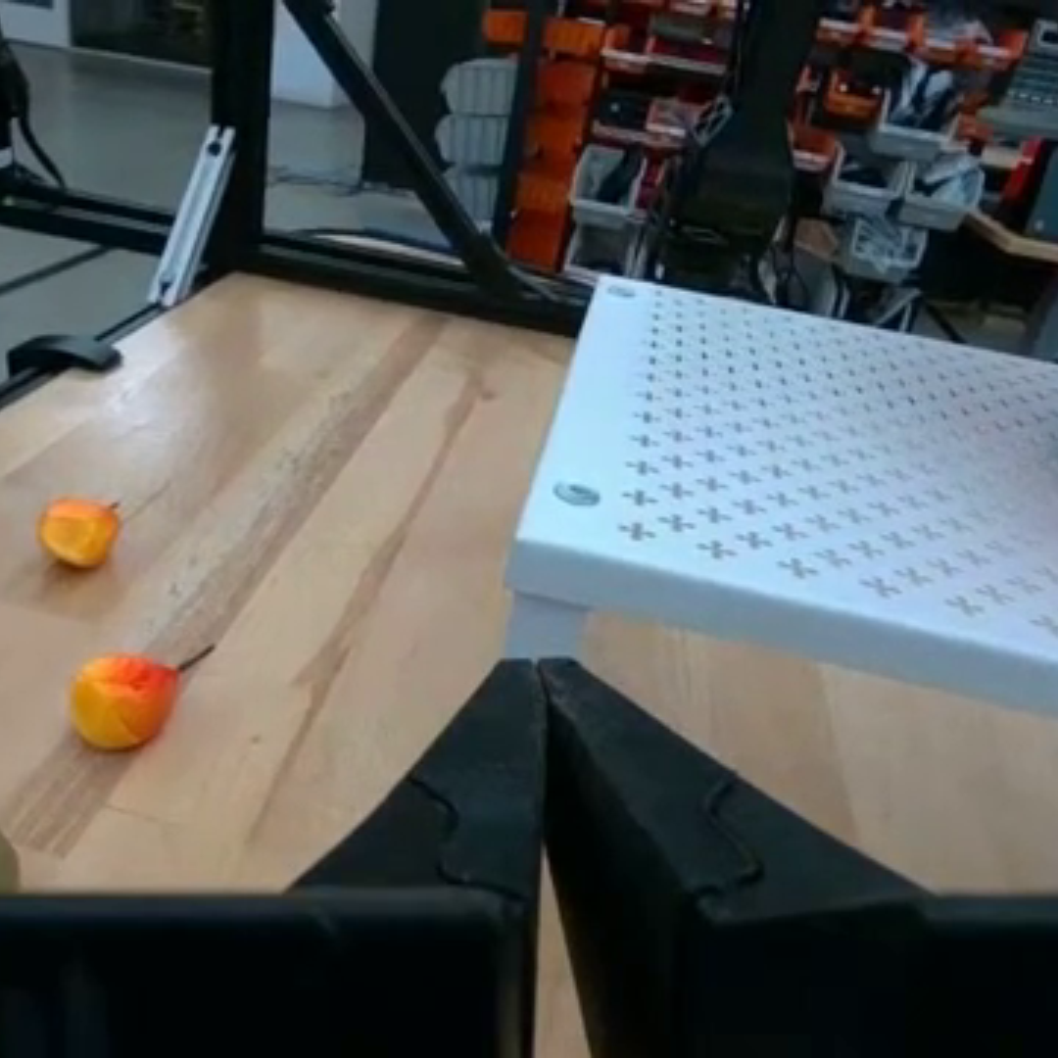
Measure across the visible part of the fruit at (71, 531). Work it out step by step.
Actual size ≈ 2.9 cm
Opposite edges: (38, 526), (114, 538)
Size in the image = √((114 - 38)² + (538 - 526)²) = 77 px
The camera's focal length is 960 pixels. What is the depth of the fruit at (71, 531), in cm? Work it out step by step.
Distance from the camera = focal length × actual size / size in the image = 960 × 2.9 / 77 = 36.2 cm
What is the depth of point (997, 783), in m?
0.352
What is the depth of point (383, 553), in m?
0.430
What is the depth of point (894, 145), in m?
2.143
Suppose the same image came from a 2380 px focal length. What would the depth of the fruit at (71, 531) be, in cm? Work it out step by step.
Distance from the camera = focal length × actual size / size in the image = 2380 × 2.9 / 77 = 89.6 cm
